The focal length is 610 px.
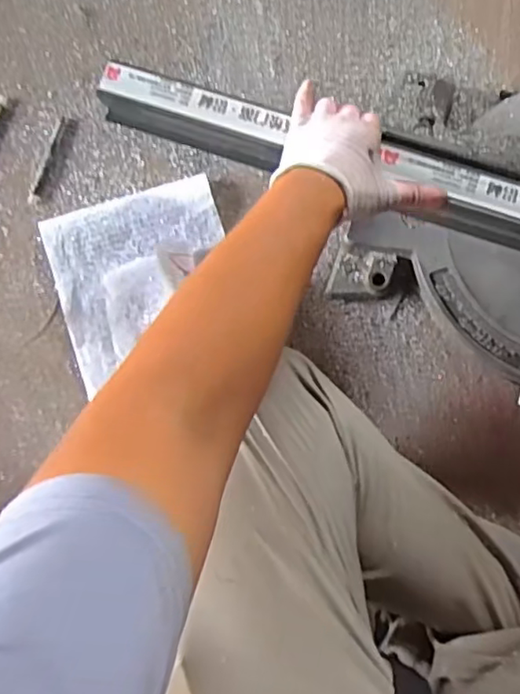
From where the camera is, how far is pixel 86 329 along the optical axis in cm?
75.4

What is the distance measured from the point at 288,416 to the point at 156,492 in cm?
21.6

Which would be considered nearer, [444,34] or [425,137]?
[425,137]

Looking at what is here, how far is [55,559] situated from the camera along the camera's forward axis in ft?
0.805

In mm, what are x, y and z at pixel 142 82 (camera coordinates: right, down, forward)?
(-118, -269, 609)

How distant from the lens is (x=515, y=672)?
0.561 meters

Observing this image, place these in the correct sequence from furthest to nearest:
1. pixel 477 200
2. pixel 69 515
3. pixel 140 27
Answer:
1. pixel 140 27
2. pixel 477 200
3. pixel 69 515

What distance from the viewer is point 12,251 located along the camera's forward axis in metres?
0.793

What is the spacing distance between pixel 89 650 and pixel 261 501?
27.1 centimetres

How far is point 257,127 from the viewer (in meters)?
0.589

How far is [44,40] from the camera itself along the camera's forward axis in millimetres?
798

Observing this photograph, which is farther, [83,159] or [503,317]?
[83,159]

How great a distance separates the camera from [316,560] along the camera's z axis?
481 millimetres

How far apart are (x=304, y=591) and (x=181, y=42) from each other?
662mm

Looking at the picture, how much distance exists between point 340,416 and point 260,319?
18.6 centimetres

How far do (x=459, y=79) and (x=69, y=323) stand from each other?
56.4 cm

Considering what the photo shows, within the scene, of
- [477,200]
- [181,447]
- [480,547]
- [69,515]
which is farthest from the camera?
[480,547]

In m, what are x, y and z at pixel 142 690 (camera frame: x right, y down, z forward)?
(-0.040, 0.119, 0.236)

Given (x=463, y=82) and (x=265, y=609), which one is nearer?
(x=265, y=609)

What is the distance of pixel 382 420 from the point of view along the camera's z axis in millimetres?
708

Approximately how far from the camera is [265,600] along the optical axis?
1.514 feet

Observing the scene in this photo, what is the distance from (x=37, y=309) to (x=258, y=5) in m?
0.478

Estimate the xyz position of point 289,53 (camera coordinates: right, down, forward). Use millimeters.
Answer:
(38, -376, 746)
